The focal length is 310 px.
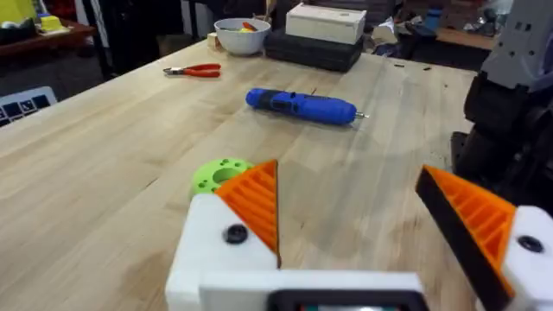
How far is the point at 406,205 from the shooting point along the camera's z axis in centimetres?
41.1

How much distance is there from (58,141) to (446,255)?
56.7cm

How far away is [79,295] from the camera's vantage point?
11.58 inches

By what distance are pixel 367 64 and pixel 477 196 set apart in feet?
2.446

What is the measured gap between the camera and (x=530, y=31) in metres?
0.318

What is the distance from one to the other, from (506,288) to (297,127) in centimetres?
45.2

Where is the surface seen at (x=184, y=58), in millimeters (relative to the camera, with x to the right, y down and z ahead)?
(-236, -264, 827)

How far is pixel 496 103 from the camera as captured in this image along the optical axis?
0.367 m

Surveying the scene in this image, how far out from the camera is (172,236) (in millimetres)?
355

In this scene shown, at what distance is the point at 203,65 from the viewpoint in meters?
0.760

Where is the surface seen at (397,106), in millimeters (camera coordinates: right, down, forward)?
(253, -107, 644)

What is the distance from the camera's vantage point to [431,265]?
337mm

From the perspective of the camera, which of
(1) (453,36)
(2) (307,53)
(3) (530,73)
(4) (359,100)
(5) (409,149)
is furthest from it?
(1) (453,36)

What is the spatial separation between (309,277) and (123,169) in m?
0.407

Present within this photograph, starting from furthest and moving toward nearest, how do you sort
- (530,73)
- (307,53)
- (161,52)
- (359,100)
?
(161,52)
(307,53)
(359,100)
(530,73)

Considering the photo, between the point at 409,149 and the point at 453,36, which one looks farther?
the point at 453,36

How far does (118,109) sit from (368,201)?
47.4cm

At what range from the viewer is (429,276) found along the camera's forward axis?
0.327m

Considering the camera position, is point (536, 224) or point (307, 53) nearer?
point (536, 224)

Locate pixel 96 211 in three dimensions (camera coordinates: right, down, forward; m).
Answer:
(-0.215, 0.064, 0.381)

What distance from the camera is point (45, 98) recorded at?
1.354 meters

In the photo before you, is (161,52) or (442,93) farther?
(161,52)

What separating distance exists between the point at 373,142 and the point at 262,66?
39.9 cm
